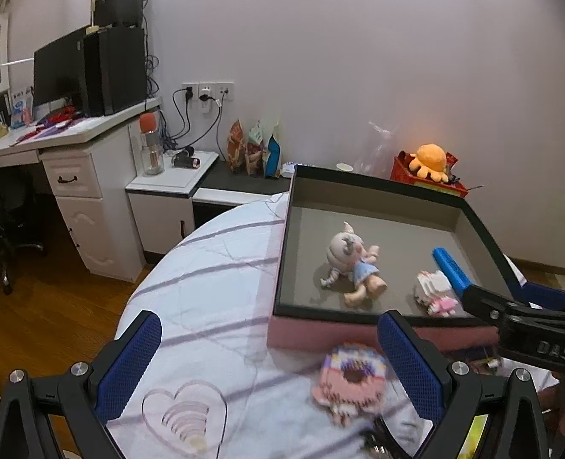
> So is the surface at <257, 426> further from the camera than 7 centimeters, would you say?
Yes
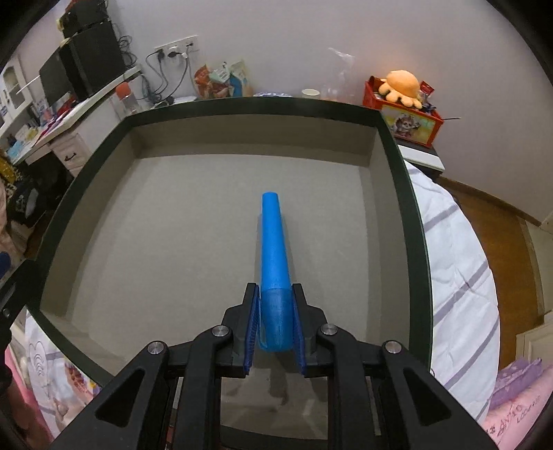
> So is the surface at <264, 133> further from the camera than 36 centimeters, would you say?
No
